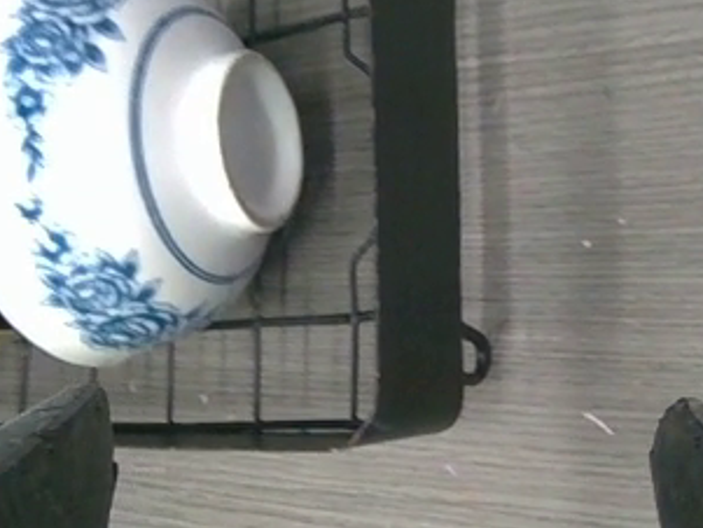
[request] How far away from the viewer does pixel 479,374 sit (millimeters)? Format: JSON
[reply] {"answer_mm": 293}
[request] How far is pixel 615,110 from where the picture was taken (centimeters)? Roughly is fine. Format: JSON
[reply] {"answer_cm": 28}
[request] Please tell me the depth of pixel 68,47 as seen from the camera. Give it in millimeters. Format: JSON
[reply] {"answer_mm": 247}
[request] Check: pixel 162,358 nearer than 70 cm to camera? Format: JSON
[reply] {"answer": true}
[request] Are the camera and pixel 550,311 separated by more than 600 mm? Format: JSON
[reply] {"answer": false}
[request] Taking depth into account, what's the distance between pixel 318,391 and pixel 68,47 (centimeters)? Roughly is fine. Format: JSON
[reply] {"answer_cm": 14}
